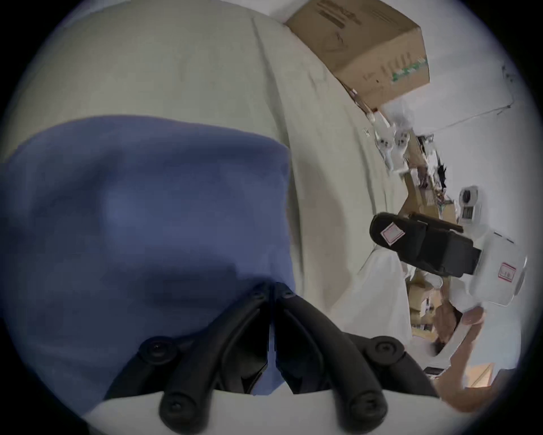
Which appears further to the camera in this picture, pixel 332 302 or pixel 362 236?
pixel 362 236

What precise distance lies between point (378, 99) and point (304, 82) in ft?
2.823

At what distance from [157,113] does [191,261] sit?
119 mm

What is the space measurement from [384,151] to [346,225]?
1.467ft

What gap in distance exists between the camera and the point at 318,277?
0.510 ft

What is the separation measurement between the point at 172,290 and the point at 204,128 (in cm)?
11.8

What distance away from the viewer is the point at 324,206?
7.09 inches

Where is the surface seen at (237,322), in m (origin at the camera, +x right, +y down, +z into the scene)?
(-0.016, 0.049, 0.065)

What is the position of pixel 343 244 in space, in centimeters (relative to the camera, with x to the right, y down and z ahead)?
(9.1, 3.4, 19.0)

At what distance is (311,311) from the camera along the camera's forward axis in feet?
0.231

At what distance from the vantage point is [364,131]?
15.04 inches

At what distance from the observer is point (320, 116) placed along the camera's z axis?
23.2cm

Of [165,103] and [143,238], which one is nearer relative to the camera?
[143,238]

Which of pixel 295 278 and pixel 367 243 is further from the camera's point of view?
pixel 367 243

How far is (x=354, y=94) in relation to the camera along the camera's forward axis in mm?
510

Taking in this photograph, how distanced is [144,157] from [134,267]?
0.069 meters

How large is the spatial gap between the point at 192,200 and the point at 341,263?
176mm

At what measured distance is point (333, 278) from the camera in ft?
0.557

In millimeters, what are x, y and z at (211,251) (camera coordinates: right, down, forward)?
(-38, 21, 96)

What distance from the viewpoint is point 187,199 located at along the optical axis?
93mm

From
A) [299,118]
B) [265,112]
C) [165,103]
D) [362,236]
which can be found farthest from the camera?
[362,236]

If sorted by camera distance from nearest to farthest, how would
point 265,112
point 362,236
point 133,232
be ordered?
1. point 133,232
2. point 265,112
3. point 362,236

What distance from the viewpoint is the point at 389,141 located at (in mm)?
437
